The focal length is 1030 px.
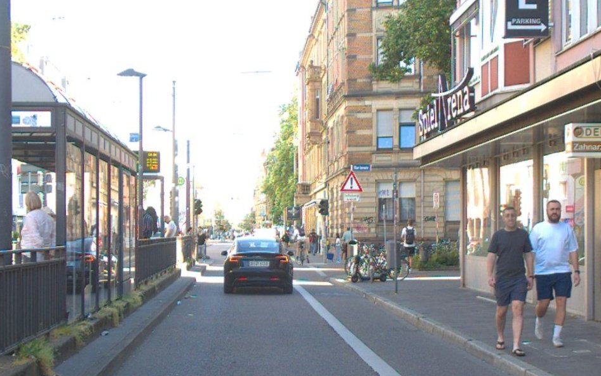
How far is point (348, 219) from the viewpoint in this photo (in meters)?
55.5

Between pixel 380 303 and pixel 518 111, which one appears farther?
pixel 380 303

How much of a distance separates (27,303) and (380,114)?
153ft

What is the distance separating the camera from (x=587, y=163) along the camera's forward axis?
16482 millimetres

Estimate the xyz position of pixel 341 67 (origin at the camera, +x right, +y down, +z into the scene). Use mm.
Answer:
(2331, -6537, 59088)

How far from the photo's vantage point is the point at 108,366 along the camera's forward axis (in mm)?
10796

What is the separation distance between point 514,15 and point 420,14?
23030 mm

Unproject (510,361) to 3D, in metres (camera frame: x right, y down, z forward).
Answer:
(2.52, 1.98, 12.33)

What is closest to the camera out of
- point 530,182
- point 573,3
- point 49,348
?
point 49,348

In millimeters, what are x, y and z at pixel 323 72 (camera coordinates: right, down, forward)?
(1483, -7400, 69346)

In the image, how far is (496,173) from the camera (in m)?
23.1

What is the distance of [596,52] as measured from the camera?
581 inches

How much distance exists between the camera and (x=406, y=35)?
4142 cm

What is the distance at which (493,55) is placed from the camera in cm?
2146

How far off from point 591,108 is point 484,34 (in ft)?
20.2

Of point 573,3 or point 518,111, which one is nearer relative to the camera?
point 573,3

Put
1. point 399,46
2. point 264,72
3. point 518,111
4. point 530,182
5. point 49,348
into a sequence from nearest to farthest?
point 49,348 → point 518,111 → point 530,182 → point 399,46 → point 264,72

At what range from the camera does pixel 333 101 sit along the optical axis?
204 feet

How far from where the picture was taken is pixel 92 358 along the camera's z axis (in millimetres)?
11403

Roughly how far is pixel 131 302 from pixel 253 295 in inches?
375

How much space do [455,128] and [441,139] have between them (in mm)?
770

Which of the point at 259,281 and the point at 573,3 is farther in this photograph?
the point at 259,281

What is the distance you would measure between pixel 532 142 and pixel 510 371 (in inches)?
311
